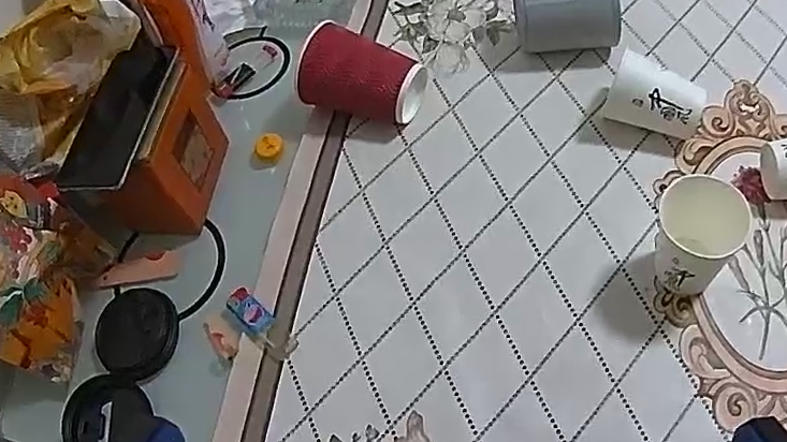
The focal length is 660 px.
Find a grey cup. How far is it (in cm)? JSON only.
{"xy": [565, 12], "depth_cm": 62.9}
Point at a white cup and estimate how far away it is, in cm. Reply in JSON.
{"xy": [702, 210], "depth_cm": 48.1}
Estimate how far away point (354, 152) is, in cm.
63.9
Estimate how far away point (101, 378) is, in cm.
51.4
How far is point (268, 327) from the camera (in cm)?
54.8
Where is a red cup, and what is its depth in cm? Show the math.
Position in the image: (350, 74)
Edges: (347, 112), (374, 40)
Size in pixels = √((374 − 347)² + (112 − 40)²) = 77 px
Real size ≈ 7.4 cm
Depth = focal length × real size / size in pixels = 660 × 7.4 / 77 = 63.4 cm
